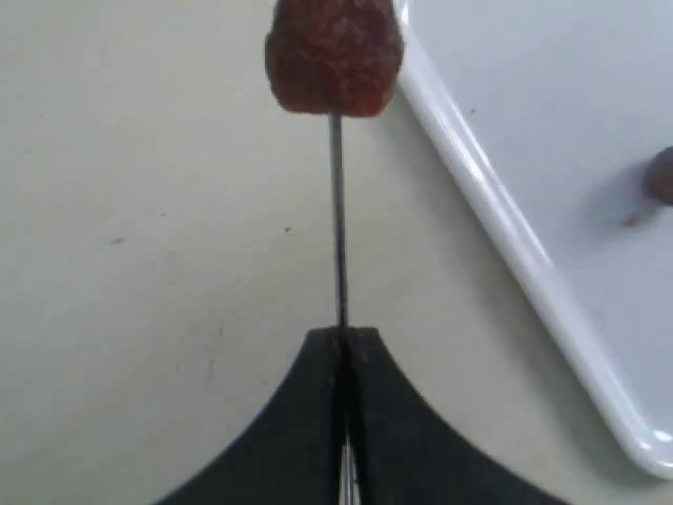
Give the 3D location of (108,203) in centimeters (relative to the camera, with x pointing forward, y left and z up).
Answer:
(22.6, 9.8, 1.1)

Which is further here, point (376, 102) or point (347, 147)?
point (347, 147)

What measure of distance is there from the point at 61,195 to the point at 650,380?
0.883 feet

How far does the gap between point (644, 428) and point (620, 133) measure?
12.9 centimetres

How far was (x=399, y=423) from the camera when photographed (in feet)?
0.25

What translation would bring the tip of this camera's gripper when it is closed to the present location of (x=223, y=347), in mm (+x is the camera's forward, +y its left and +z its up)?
(106, 50, -20)

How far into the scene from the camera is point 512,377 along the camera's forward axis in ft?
0.75

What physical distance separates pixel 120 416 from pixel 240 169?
11.7cm

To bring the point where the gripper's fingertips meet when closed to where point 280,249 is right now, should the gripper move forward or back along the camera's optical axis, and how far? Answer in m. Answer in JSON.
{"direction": "forward", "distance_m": 0.108}

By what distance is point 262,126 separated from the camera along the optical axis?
0.23 meters

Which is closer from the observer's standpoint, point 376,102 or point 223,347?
point 376,102

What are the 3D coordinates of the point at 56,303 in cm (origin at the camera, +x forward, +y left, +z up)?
(22.4, 11.9, -3.2)

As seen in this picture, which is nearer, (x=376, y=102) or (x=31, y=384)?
(x=376, y=102)

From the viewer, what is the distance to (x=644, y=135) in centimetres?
23.3

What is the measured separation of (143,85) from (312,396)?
0.615ft

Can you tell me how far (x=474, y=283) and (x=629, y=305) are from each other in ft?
0.22

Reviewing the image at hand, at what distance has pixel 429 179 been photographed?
0.23 meters

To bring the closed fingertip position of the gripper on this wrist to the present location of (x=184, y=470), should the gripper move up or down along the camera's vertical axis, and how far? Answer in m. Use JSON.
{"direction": "down", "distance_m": 0.071}

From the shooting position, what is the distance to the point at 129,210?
0.23 meters

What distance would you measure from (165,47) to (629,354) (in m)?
0.24

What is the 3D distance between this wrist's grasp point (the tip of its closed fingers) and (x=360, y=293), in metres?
0.11

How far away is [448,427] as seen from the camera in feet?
0.25

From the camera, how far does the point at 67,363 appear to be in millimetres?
223

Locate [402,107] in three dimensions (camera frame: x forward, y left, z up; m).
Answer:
(0.231, -0.030, 0.054)

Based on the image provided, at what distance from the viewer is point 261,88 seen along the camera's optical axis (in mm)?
230
